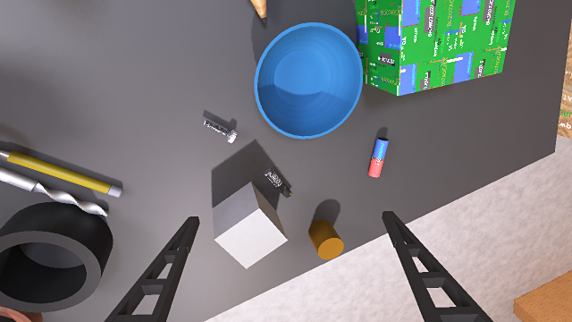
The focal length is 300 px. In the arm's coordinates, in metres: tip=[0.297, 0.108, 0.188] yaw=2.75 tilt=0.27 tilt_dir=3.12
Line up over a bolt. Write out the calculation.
Bolt: at (222, 131)
Where the gripper would land: (243, 114)
Gap right in the picture: about -0.025 m
Gap up in the picture: about -0.012 m
Picture right, in the arm's axes = (cos(yaw), sin(yaw)) = (cos(2.75), sin(2.75)) = (-0.924, 0.382)
Picture up, in the arm's axes = (-sin(yaw), cos(yaw)) = (-0.382, -0.924)
Move = gap right * picture right + gap up * picture up = -0.025 * (-0.924, 0.382) + (-0.012) * (-0.382, -0.924) = (0.028, 0.002) m
New position = tip + move = (0.297, 0.108) + (0.028, 0.002) = (0.325, 0.110) m
Distance to move = sqrt(0.028^2 + 0.002^2) = 0.028 m
Lined up to begin with (within 0.02 m)? 0.028 >= 0.02, so no
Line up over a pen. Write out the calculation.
Pen: at (60, 172)
Where the gripper would land: (243, 114)
Gap right in the picture: about -0.180 m
Gap up in the picture: about -0.034 m
Picture right, in the arm's axes = (cos(yaw), sin(yaw)) = (cos(2.75), sin(2.75)) = (-0.924, 0.382)
Picture up, in the arm's axes = (-sin(yaw), cos(yaw)) = (-0.382, -0.924)
Move = gap right * picture right + gap up * picture up = -0.180 * (-0.924, 0.382) + (-0.034) * (-0.382, -0.924) = (0.179, -0.037) m
New position = tip + move = (0.297, 0.108) + (0.179, -0.037) = (0.476, 0.071) m
Distance to move = sqrt(0.179^2 + (-0.037)^2) = 0.183 m
Lined up to begin with (within 0.02 m)? 0.183 >= 0.02, so no
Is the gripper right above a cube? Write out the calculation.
Cube: at (248, 225)
Where the gripper would land: (243, 114)
Gap right in the picture: about -0.012 m
Gap up in the picture: about -0.101 m
Picture right, in the arm's axes = (cos(yaw), sin(yaw)) = (cos(2.75), sin(2.75)) = (-0.924, 0.382)
Picture up, in the arm's axes = (-sin(yaw), cos(yaw)) = (-0.382, -0.924)
Move = gap right * picture right + gap up * picture up = -0.012 * (-0.924, 0.382) + (-0.101) * (-0.382, -0.924) = (0.050, 0.089) m
New position = tip + move = (0.297, 0.108) + (0.050, 0.089) = (0.347, 0.197) m
Distance to move = sqrt(0.050^2 + 0.089^2) = 0.102 m
Lined up (within 0.02 m)? 0.102 >= 0.02, so no
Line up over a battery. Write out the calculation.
Battery: at (278, 182)
Where the gripper would land: (243, 114)
Gap right in the picture: about 0.032 m
Gap up in the picture: about -0.083 m
Picture right, in the arm's axes = (cos(yaw), sin(yaw)) = (cos(2.75), sin(2.75)) = (-0.924, 0.382)
Picture up, in the arm's axes = (-sin(yaw), cos(yaw)) = (-0.382, -0.924)
Move = gap right * picture right + gap up * picture up = 0.032 * (-0.924, 0.382) + (-0.083) * (-0.382, -0.924) = (0.002, 0.089) m
New position = tip + move = (0.297, 0.108) + (0.002, 0.089) = (0.299, 0.197) m
Distance to move = sqrt(0.002^2 + 0.089^2) = 0.089 m
Lined up to begin with (within 0.02 m)? 0.089 >= 0.02, so no
